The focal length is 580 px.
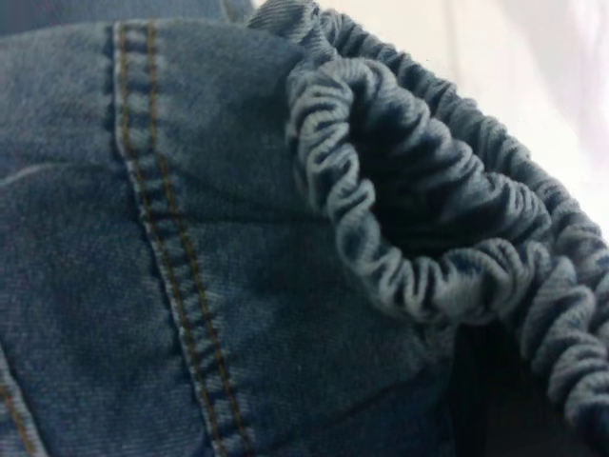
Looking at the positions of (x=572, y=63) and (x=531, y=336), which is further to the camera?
(x=572, y=63)

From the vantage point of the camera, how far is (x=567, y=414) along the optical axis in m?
0.107

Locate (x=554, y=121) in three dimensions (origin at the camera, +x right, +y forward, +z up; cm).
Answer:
(16.8, 40.6, 7.9)

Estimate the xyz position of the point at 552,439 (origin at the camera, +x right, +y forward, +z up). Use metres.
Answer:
(0.035, 0.085, -0.029)

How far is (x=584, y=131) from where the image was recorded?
1.393 feet

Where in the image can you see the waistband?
(428, 218)

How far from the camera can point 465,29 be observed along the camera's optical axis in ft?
1.201

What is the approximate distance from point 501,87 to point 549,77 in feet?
0.175

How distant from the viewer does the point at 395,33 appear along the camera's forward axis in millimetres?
328

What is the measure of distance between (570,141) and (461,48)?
0.115m

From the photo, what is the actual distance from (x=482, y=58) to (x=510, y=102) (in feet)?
0.113

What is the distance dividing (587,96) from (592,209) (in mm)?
85

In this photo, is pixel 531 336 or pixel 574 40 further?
pixel 574 40

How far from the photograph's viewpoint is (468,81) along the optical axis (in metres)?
0.361

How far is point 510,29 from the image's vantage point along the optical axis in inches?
15.39

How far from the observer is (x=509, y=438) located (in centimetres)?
8.5

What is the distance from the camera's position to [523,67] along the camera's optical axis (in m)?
0.394
